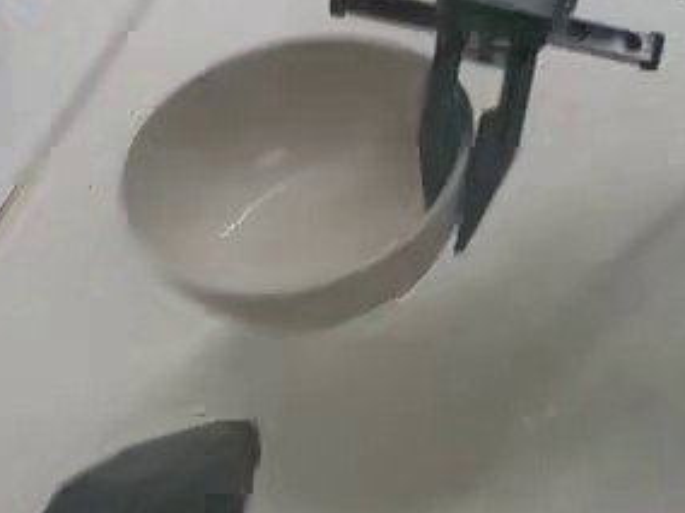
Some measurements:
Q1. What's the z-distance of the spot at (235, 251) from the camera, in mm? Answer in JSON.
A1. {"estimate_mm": 392}

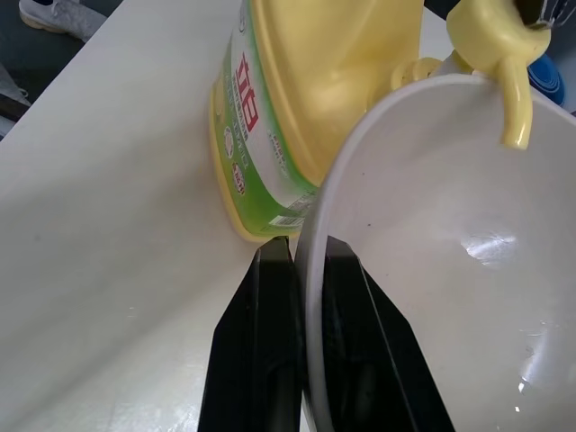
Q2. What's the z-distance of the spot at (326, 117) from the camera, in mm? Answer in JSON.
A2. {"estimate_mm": 147}

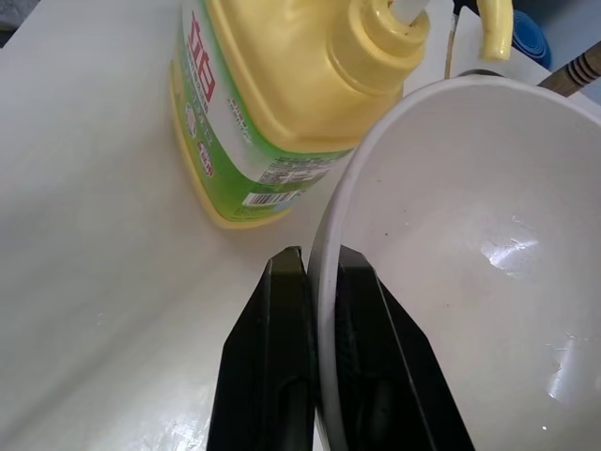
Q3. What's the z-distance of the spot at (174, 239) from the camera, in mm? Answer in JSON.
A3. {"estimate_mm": 235}

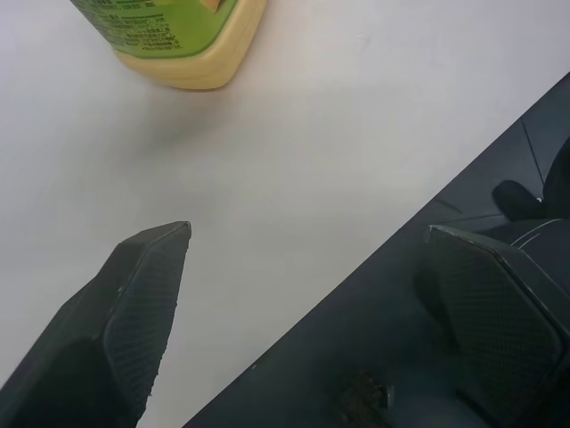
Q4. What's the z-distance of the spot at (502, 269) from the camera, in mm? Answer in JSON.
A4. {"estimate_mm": 70}

